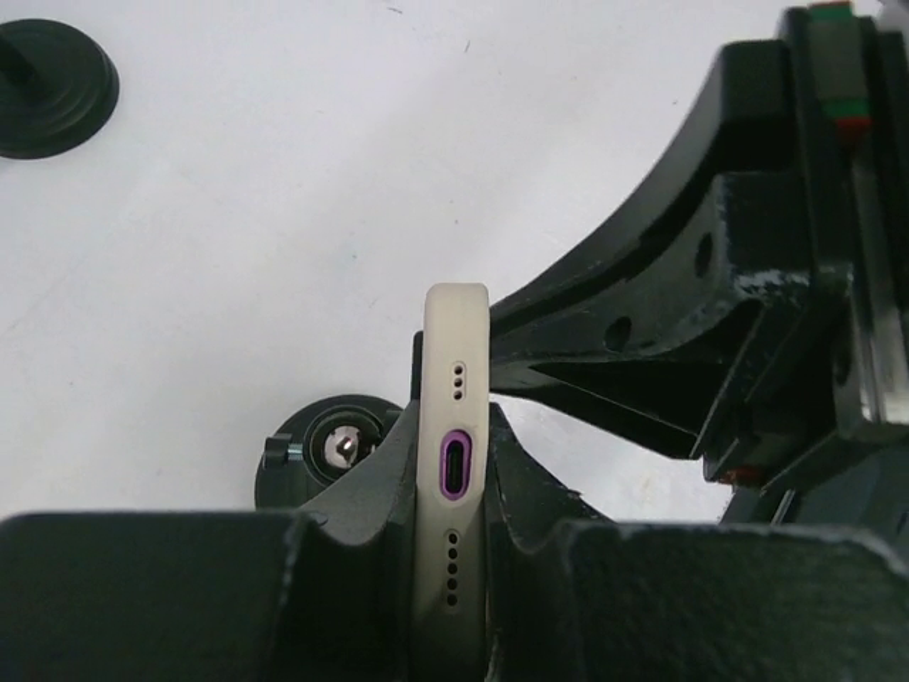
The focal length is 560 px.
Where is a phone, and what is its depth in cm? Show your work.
Position in the image: (452, 441)
Endpoints: (416, 482), (483, 483)
Span in pixels = √((483 - 416)² + (483 - 482)²) = 67 px
Real span ≈ 1.1 cm
Distance = focal length × real span / span in pixels = 560 × 1.1 / 67 = 9.2 cm
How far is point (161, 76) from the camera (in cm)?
40.1
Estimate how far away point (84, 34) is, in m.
0.389
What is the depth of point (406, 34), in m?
0.421
